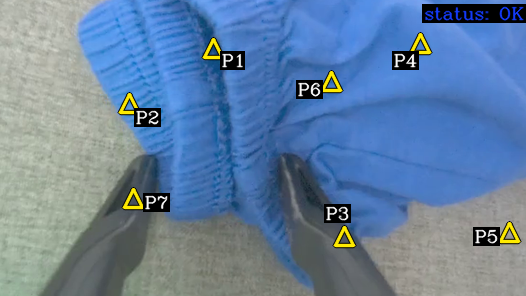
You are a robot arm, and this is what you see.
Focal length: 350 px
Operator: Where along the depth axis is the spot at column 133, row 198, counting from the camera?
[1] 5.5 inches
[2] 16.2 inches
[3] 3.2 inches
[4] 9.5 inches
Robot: [3] 3.2 inches
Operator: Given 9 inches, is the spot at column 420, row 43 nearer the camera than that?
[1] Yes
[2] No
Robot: [1] Yes
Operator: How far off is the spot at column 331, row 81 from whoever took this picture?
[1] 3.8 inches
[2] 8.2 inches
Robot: [1] 3.8 inches
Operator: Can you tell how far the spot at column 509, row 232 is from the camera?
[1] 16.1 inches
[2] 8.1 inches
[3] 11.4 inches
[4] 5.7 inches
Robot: [4] 5.7 inches
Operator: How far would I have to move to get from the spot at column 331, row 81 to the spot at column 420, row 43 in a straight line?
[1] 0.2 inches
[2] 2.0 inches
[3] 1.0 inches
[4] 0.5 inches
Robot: [3] 1.0 inches
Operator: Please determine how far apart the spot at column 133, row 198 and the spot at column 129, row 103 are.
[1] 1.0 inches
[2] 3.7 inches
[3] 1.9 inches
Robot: [1] 1.0 inches
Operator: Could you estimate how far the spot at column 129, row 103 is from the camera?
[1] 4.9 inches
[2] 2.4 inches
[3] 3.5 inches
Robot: [3] 3.5 inches
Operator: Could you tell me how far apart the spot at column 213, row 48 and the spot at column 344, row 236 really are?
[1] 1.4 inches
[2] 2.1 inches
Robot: [2] 2.1 inches
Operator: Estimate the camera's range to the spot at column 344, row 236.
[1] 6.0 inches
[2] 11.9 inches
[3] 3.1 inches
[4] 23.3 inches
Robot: [3] 3.1 inches
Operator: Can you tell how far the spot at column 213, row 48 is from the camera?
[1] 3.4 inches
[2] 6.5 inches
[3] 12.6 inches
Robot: [1] 3.4 inches
